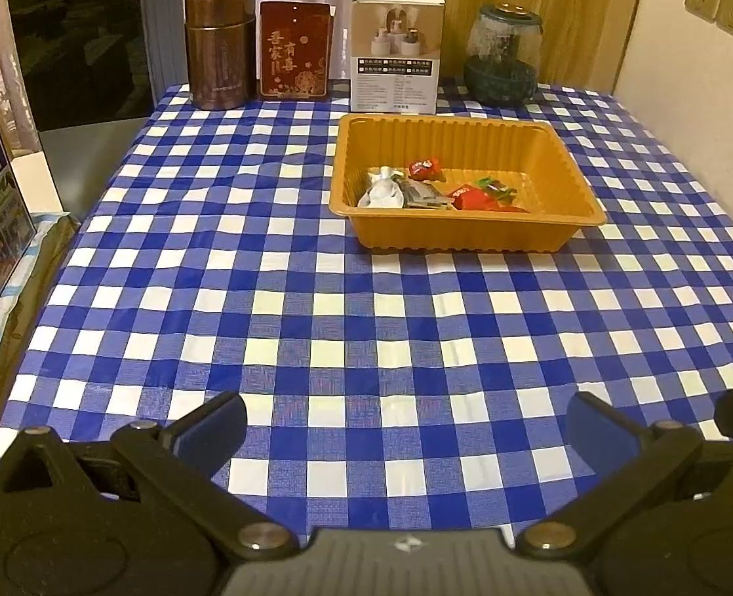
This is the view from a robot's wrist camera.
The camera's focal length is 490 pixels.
Operator: What's the distance from my viewpoint to the surface at (716,117)? I need it in centimetres. Digits only.
Robot: 56.9
Operator: Please compute the straight-line distance between the surface at (290,218) and the surface at (469,361). I need it in centimetres. Digits only.
Robot: 25.3
Operator: How far away from the viewer does the surface at (177,229) sit? I need it in centimetres. Digits only.
Robot: 50.3
Operator: camera to the surface at (469,361) distance pls
I need it in centimetres. Digits only.
Robot: 40.1
Operator: Quick one: the surface at (518,190) or the surface at (183,394), which is farther out from the camera?
Robot: surface at (518,190)
Operator: Calculate the distance from the surface at (183,394) to the surface at (518,190). I need it in centimetres. Digits only.
Robot: 44.8
Operator: What depth would a depth sensor at the camera report for the surface at (96,267)? I need it in centimetres. Digits only.
Robot: 45.8
Operator: What depth would a depth sensor at the camera report for the surface at (290,218)? I need it in centimetres. Digits only.
Robot: 52.6
